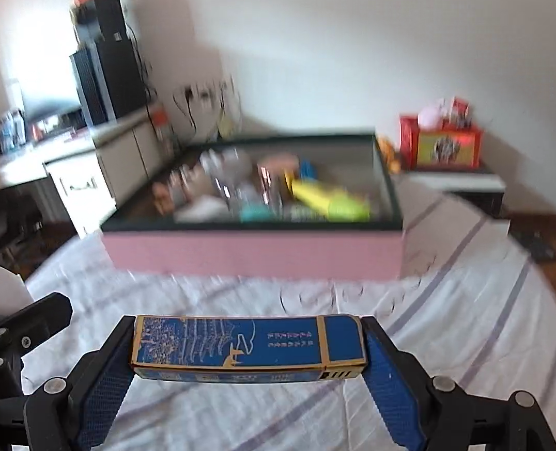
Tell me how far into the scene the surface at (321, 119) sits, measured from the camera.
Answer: 52.7 inches
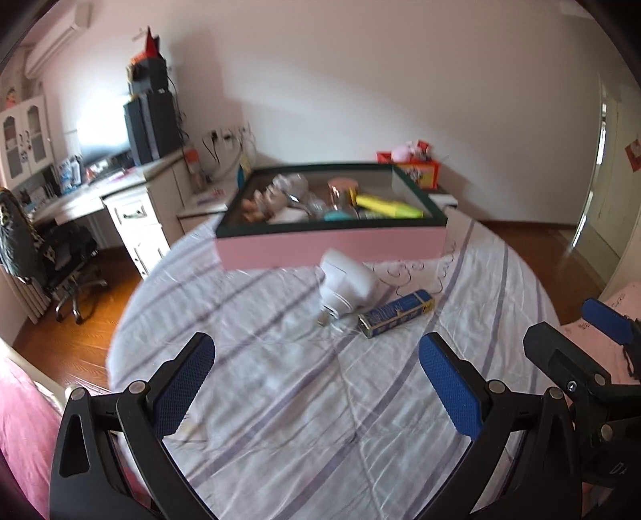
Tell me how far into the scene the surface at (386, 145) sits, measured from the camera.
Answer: 51.0 inches
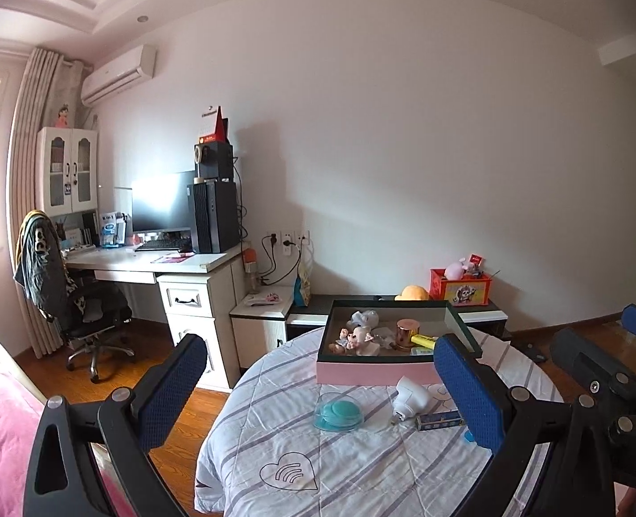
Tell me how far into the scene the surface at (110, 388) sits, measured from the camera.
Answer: 45.5 inches
